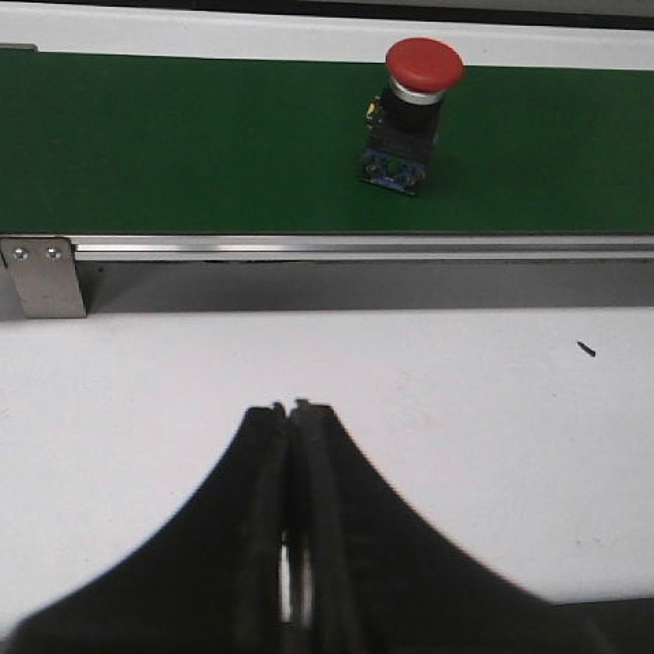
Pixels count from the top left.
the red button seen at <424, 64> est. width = 4 cm
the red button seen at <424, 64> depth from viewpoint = 33 cm
